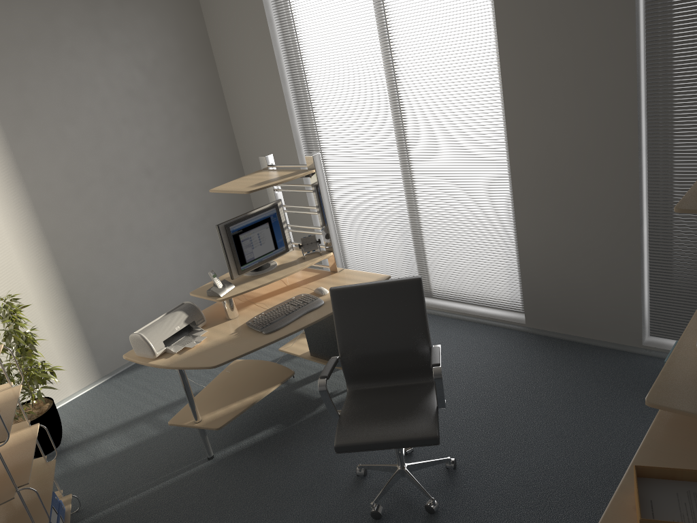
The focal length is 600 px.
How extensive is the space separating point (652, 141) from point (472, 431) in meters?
1.95

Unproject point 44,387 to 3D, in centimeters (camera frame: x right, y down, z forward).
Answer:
(-199, 82, 394)

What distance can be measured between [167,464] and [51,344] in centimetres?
157

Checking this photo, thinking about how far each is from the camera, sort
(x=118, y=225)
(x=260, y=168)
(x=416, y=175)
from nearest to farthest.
1. (x=416, y=175)
2. (x=118, y=225)
3. (x=260, y=168)

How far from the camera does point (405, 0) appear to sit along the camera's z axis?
13.8 ft

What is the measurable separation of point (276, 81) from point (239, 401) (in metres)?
2.73

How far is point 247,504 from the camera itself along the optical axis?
10.8 feet

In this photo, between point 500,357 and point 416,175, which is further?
point 416,175

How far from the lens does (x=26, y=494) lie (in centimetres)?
314

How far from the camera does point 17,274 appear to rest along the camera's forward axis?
4.41m

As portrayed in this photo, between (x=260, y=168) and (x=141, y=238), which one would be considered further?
(x=260, y=168)

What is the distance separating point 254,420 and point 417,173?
7.03ft

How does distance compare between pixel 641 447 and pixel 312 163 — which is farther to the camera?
pixel 312 163

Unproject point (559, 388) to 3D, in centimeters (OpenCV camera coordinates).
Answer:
(130, 78, 372)

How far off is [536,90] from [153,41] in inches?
125

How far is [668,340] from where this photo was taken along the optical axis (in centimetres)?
387

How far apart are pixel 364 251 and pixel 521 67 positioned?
2170 millimetres

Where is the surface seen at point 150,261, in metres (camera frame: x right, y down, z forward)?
(-1.70, 0.00, 5.20)

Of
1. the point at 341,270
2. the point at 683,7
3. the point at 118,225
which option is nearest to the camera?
the point at 683,7

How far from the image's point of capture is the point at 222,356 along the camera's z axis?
3.38 metres

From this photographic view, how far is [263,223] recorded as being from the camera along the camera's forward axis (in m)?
3.98

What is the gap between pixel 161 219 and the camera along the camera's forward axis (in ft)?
17.2

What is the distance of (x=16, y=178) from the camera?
434cm
